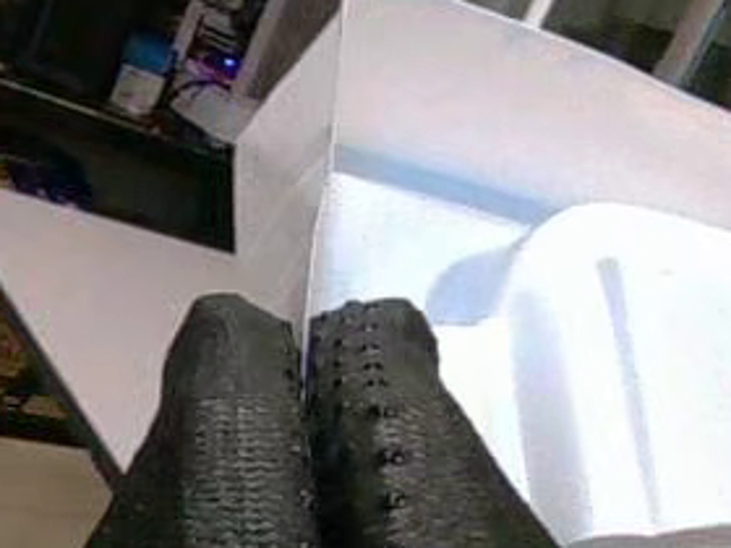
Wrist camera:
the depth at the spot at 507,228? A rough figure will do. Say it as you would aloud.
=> one hundred forty-nine millimetres
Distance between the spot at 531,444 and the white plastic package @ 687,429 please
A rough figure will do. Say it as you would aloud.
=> nineteen millimetres
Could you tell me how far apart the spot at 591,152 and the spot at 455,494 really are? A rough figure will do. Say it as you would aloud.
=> ninety-two millimetres
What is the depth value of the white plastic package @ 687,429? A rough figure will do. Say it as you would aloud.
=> one hundred twenty-nine millimetres
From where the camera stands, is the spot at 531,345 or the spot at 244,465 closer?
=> the spot at 244,465
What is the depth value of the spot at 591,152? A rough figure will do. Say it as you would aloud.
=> one hundred fifty millimetres
